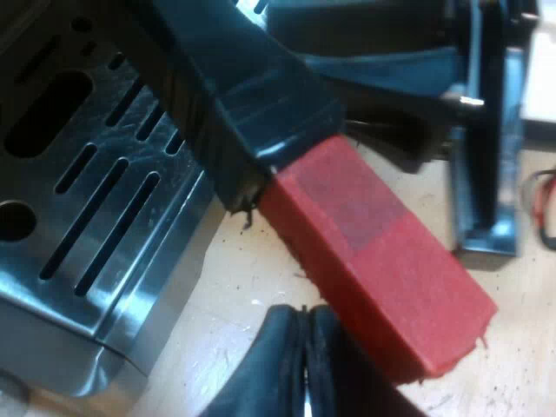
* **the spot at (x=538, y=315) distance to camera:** 0.330 m
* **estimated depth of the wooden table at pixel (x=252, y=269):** 0.299 m
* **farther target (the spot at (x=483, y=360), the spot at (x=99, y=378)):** The spot at (x=483, y=360)
